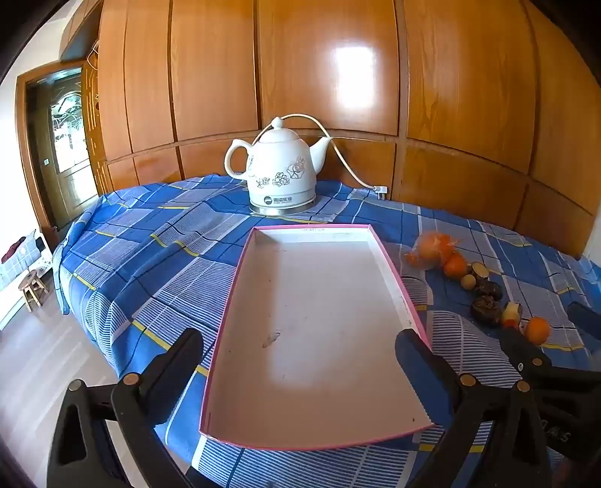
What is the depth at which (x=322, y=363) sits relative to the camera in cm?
19.6

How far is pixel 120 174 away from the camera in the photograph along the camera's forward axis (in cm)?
93.2

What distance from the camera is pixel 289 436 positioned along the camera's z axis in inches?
5.56

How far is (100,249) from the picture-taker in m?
0.397

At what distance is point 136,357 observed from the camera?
0.202 metres

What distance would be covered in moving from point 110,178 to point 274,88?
1.199 metres

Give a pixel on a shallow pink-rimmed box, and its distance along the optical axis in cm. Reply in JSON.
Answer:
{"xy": [387, 264], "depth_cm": 27.6}

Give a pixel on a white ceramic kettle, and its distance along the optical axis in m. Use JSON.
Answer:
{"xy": [280, 169], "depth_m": 0.411}

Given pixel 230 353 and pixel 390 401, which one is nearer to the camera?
pixel 390 401

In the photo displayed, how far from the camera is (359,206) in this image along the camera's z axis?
0.466 metres

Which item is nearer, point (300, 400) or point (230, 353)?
point (300, 400)

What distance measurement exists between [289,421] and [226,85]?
0.780 meters

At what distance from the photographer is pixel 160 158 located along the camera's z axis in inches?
30.21

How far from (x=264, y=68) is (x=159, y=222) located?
0.495 m

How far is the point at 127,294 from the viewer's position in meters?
0.250

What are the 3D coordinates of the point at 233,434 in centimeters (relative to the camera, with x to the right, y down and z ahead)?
(-5.1, 13.6, 13.9)

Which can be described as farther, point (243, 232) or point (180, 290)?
point (243, 232)

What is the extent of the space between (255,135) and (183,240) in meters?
0.409

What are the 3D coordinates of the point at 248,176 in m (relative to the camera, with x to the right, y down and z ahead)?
(-0.104, -0.178, 0.450)

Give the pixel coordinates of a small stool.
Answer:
[33,287]
